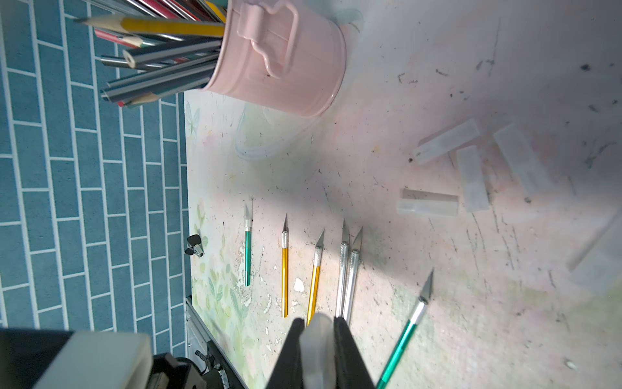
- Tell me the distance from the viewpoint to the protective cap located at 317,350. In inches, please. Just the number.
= 3
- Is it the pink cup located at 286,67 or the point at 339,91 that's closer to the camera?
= pink cup located at 286,67
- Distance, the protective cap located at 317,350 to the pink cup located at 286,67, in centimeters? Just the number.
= 18
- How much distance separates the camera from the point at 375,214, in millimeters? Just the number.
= 202
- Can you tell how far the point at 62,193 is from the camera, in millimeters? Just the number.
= 478
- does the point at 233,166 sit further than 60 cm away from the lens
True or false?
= false
